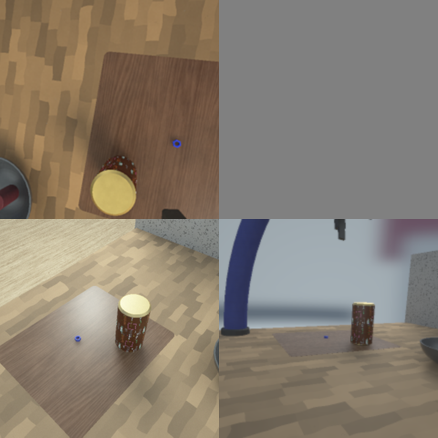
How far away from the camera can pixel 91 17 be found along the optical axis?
1.427 ft

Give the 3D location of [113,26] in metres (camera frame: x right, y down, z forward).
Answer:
(0.005, -0.169, 0.429)

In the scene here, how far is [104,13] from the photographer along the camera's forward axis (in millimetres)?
432

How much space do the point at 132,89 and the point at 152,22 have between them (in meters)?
0.135

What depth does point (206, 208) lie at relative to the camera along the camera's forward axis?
0.395m

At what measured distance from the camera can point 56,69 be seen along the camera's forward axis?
1.450 ft

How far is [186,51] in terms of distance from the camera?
409 mm

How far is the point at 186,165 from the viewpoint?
0.402 meters

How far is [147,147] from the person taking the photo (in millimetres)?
412

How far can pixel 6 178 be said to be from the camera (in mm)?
446

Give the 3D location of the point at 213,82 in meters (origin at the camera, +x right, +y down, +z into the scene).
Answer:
(0.183, -0.047, 0.401)

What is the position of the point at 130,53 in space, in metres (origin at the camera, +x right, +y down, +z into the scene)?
(0.040, -0.110, 0.422)

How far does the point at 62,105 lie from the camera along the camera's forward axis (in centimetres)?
43.8
